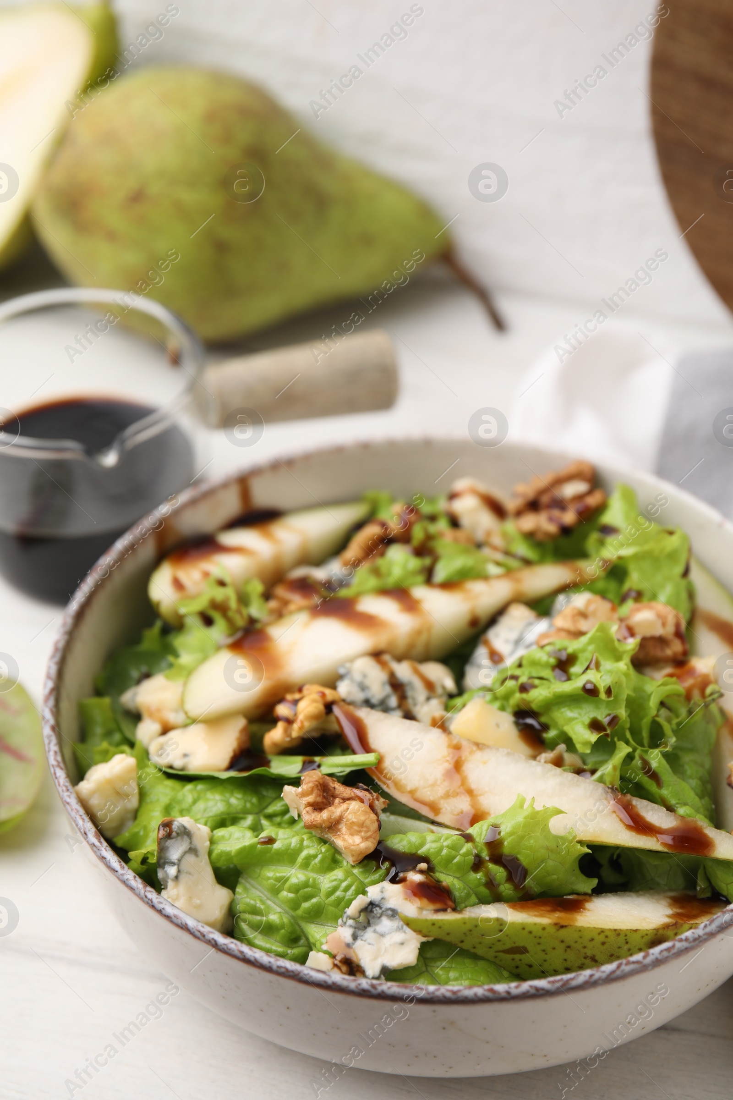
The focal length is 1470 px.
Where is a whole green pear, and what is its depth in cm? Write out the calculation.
Position in the image: (221, 206)
Edge pixels: (53, 166), (442, 252)
Apparent size = √((442 - 53)² + (252 - 166)²) = 398 px
Actual size ≈ 11.4 cm
Depth = focal length × actual size / apparent size = 1470 × 11.4 / 398 = 42.1 cm
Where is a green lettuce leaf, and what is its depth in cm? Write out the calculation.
Position in the image: (615, 719)
Edge pixels: (516, 660), (710, 772)
Apparent size = √((710 - 516)² + (772 - 660)²) = 224 px
Actual size ≈ 4.1 cm
Depth = focal length × actual size / apparent size = 1470 × 4.1 / 224 = 26.9 cm
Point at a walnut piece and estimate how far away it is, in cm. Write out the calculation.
Position in the image: (631, 626)
Edge pixels: (556, 615), (686, 638)
Apparent size = √((686 - 556)² + (638 - 615)²) = 132 px
Actual size ≈ 2.5 cm
Depth = focal length × actual size / apparent size = 1470 × 2.5 / 132 = 27.8 cm
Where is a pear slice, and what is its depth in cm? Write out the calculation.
Position in the image: (358, 637)
Edge pixels: (183, 693), (582, 568)
Apparent size = √((582 - 183)² + (693 - 568)²) = 418 px
Actual size ≈ 8.2 cm
Depth = focal length × actual size / apparent size = 1470 × 8.2 / 418 = 28.8 cm
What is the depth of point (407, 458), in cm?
33.1
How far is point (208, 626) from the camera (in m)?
0.301
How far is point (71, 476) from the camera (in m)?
0.337
